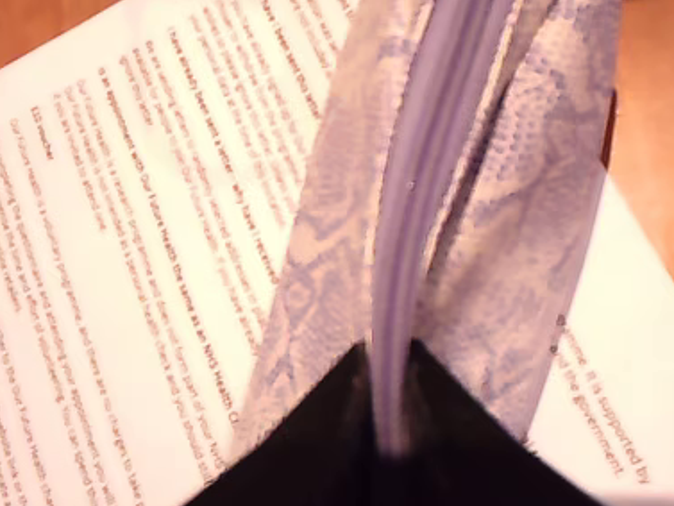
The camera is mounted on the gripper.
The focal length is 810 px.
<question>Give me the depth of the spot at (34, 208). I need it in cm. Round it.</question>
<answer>About 24 cm from the camera.</answer>
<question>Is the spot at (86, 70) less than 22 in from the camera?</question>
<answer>Yes.</answer>
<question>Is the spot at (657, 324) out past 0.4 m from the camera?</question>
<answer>No.</answer>
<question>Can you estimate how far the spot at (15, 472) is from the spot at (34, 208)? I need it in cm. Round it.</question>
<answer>About 7 cm apart.</answer>
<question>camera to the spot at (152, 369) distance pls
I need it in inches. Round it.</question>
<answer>Close to 9 in.</answer>
